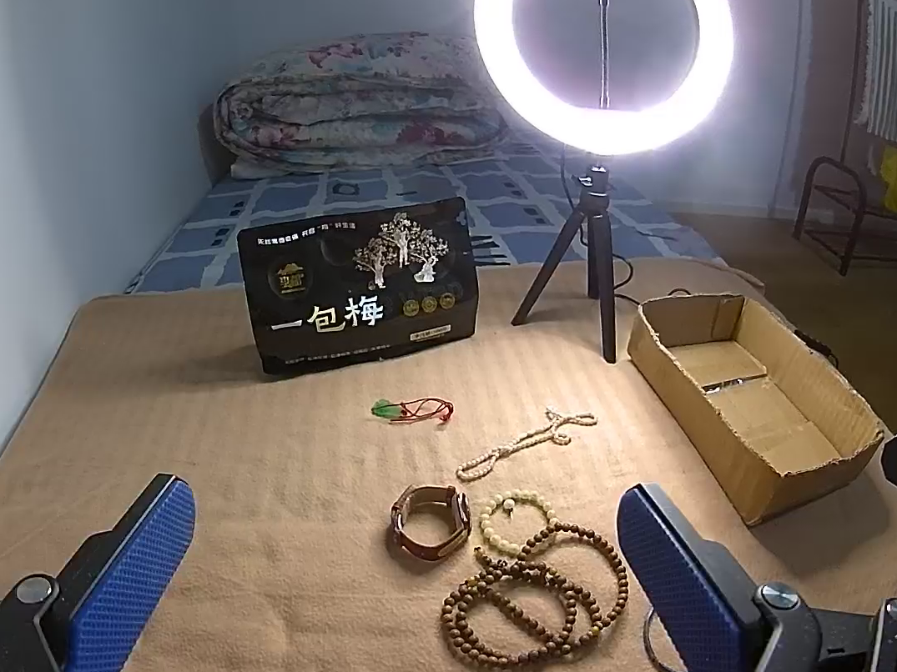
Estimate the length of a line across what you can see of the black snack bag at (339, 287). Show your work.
Physical size ≈ 23.4 cm
Endpoints: (248, 303), (474, 266)
Size in the image = √((474 − 248)² + (303 − 266)²) = 229 px
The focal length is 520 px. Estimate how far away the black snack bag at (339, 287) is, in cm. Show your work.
Distance from the camera = focal length × physical size ÷ size in the image = 520 × 23.4 ÷ 229 = 53.1 cm
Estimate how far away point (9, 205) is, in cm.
45.2
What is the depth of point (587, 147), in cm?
45.0
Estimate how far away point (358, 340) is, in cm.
51.9
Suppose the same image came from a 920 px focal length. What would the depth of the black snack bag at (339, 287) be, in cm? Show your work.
Distance from the camera = focal length × physical size ÷ size in the image = 920 × 23.4 ÷ 229 = 94.0 cm
